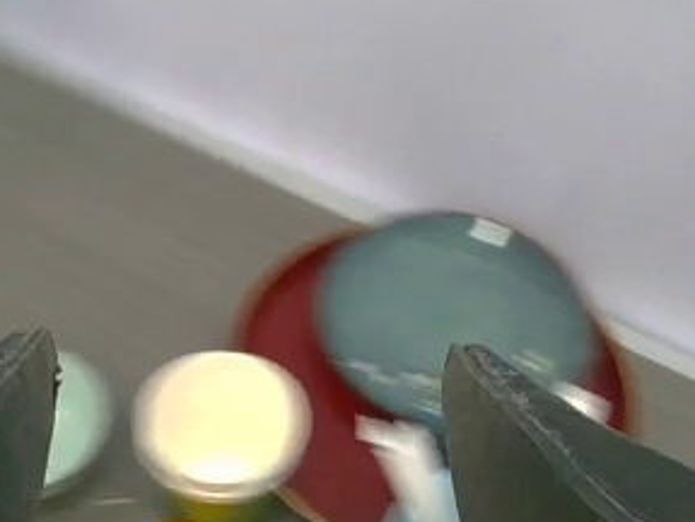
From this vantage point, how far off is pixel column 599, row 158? 71.8 centimetres
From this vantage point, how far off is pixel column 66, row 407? 63.3 centimetres
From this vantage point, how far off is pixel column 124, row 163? 84.7 centimetres
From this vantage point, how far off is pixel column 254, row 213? 82.3 centimetres
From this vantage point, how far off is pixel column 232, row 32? 81.5 centimetres
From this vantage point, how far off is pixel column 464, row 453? 13.7 centimetres
